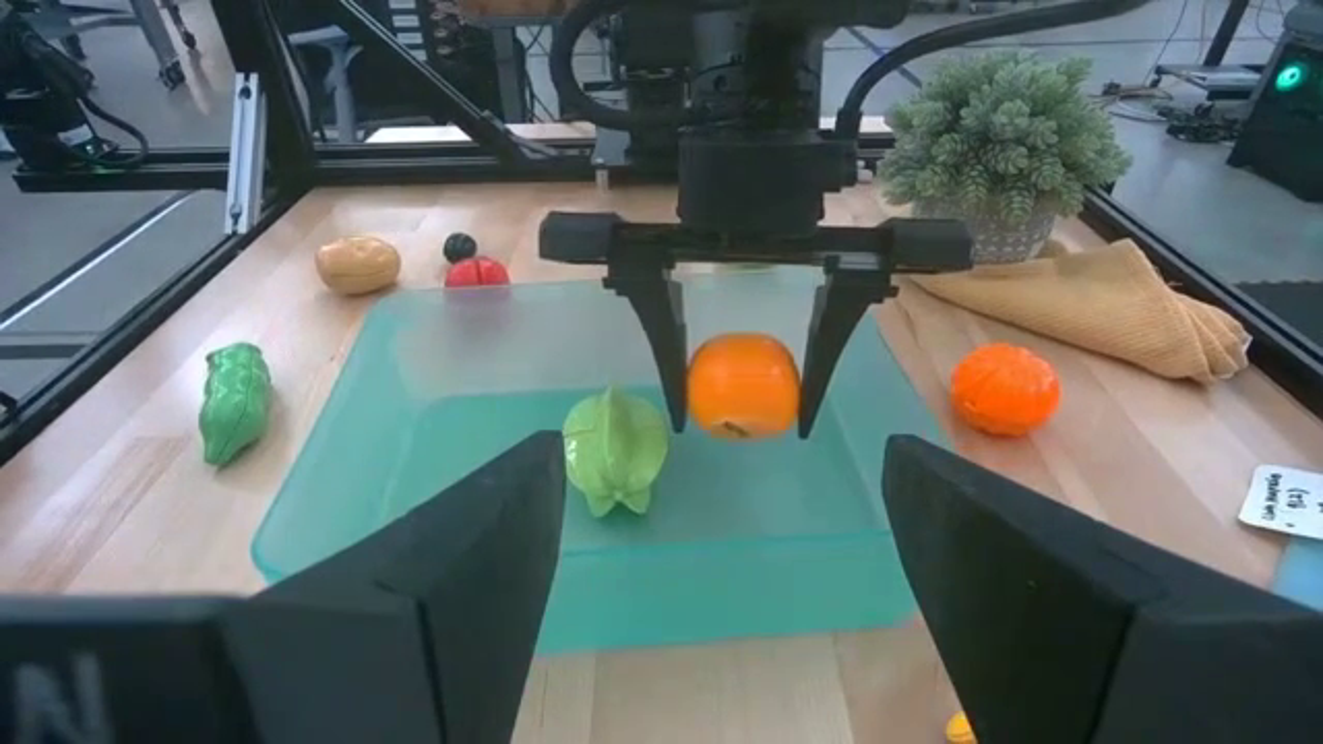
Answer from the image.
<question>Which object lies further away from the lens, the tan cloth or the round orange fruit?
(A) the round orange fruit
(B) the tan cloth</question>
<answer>(B) the tan cloth</answer>
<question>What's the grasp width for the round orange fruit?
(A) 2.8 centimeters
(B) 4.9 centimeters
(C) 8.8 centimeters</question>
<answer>(B) 4.9 centimeters</answer>
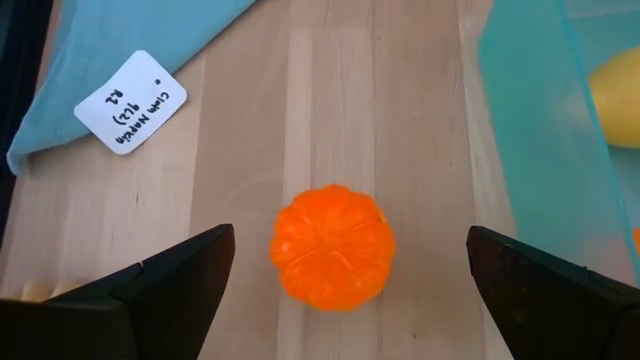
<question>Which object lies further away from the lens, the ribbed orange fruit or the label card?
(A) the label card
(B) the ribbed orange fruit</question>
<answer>(A) the label card</answer>
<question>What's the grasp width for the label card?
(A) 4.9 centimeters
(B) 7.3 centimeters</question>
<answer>(A) 4.9 centimeters</answer>
